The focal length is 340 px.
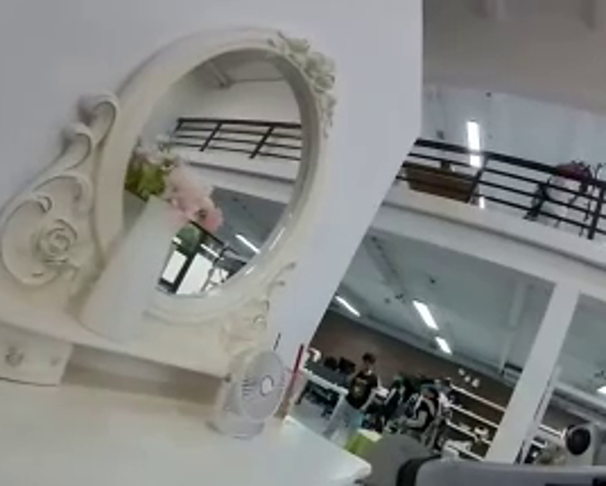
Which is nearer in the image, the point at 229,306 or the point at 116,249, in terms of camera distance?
the point at 116,249

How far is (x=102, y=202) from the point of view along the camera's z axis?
56.8cm

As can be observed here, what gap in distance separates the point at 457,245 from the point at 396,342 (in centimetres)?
254.9

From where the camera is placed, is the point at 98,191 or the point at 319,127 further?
the point at 319,127

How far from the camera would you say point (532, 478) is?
9.1 cm

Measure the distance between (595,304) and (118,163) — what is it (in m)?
3.273

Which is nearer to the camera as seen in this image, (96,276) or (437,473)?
(437,473)

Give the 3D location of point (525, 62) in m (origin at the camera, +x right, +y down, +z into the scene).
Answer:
(2.651, -2.510, 3.782)

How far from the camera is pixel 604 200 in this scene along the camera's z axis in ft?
8.776

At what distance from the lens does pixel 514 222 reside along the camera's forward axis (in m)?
2.795

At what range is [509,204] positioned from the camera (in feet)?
9.836

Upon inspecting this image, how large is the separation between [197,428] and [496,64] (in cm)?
515.8

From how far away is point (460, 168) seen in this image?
12.170ft

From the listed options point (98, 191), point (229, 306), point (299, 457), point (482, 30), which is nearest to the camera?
point (98, 191)

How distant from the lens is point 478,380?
13.721 feet

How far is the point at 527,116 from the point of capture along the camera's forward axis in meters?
4.062

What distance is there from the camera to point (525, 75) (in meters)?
3.781

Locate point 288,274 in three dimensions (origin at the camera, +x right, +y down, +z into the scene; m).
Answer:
(-0.042, 0.086, 0.971)

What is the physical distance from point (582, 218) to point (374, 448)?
3106 mm

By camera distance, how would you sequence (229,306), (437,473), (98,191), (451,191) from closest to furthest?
(437,473) → (98,191) → (229,306) → (451,191)

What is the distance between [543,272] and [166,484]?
308.5 cm

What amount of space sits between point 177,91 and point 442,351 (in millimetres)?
5004

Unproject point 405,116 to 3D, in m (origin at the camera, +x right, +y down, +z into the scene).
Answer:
(0.382, -0.512, 1.328)
